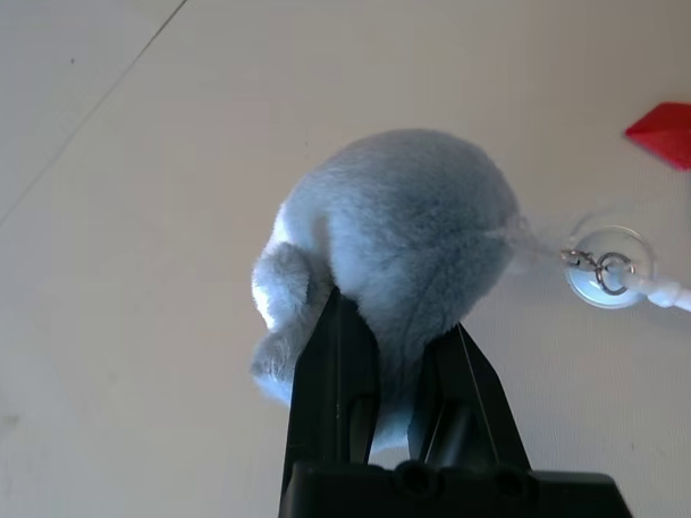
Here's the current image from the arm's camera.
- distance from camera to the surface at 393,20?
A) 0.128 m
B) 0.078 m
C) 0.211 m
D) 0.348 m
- C)
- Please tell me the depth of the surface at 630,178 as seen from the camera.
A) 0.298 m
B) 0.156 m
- B)
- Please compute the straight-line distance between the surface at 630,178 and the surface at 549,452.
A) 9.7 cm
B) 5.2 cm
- A)
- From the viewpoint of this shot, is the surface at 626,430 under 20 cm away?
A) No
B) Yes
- B)
